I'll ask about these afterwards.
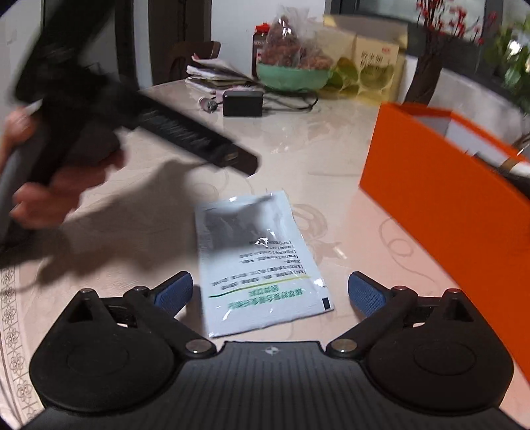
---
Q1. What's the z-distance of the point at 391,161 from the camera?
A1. roughly 207 mm

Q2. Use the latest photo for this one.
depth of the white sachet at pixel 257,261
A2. roughly 179 mm

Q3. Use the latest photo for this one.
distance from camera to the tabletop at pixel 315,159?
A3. roughly 297 mm

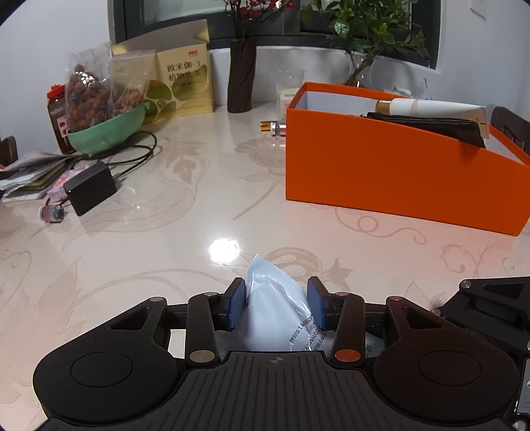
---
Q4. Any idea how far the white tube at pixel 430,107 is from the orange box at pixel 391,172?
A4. roughly 121 mm

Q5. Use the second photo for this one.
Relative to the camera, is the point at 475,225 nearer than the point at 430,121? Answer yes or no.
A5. no

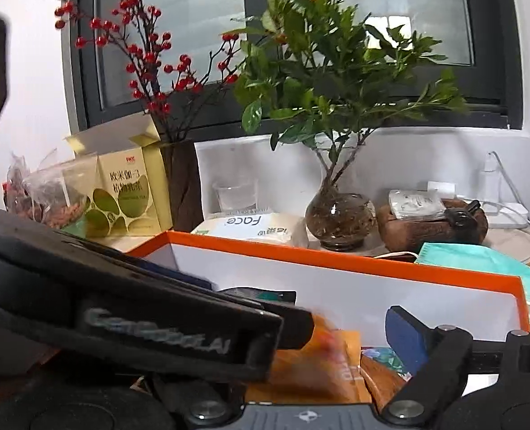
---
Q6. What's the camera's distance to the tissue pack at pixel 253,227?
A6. roughly 406 mm

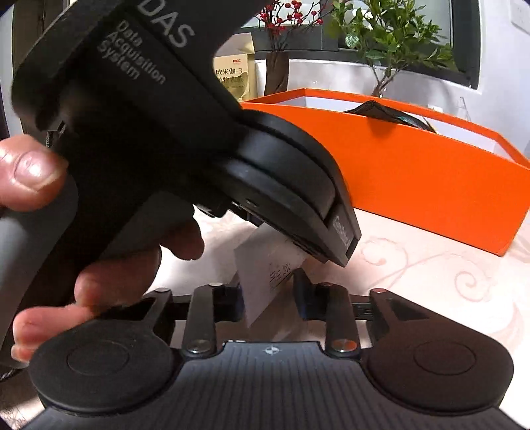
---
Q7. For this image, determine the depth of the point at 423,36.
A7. roughly 357 mm

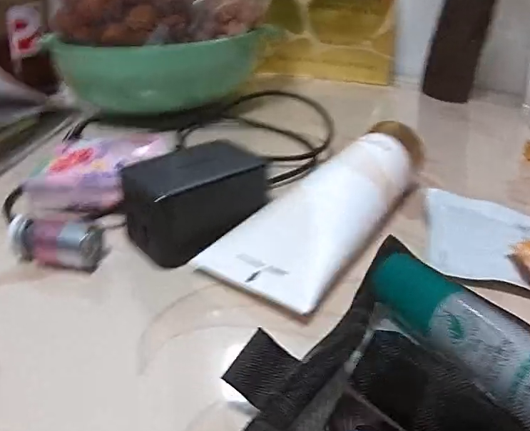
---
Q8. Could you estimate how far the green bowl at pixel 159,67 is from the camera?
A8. roughly 364 mm

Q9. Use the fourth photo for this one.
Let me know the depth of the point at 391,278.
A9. roughly 169 mm

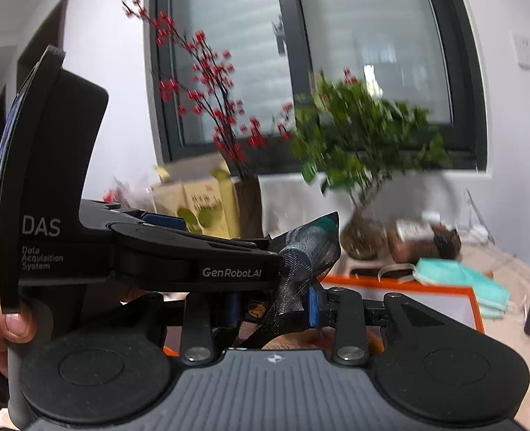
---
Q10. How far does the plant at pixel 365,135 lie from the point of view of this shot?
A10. roughly 377 mm

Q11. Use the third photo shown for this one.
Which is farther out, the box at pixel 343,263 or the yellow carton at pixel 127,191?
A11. the yellow carton

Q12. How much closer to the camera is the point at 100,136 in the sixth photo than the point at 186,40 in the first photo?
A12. 662 mm

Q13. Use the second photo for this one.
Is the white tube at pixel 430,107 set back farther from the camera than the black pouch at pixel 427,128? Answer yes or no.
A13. yes

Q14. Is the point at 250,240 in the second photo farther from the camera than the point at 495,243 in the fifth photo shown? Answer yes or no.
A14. no

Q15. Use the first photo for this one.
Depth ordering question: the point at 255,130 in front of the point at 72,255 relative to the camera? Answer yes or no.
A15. no

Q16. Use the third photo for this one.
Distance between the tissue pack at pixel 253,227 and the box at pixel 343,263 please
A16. roughly 185 mm

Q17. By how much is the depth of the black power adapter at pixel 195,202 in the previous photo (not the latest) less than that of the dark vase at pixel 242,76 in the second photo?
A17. 198 mm

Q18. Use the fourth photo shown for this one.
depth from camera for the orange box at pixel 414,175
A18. roughly 188 mm

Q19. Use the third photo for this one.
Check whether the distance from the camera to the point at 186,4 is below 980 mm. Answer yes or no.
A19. yes

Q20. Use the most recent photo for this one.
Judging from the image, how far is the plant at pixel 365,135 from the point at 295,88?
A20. roughly 284 mm

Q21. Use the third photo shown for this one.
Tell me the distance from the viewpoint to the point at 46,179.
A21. roughly 488 mm

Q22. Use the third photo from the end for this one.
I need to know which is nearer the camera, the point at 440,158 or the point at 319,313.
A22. the point at 319,313

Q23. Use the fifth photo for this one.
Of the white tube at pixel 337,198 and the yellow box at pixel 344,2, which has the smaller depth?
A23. the white tube

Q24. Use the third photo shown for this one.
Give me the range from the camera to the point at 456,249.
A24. roughly 305 mm

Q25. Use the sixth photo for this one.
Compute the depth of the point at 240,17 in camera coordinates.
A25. roughly 610 mm

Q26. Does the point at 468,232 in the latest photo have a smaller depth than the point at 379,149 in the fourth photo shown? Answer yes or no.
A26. no

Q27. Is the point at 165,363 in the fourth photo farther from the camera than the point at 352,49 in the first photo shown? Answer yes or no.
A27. no

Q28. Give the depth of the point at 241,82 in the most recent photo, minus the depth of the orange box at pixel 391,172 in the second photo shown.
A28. 492 mm

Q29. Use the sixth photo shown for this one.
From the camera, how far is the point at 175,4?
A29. roughly 649 mm

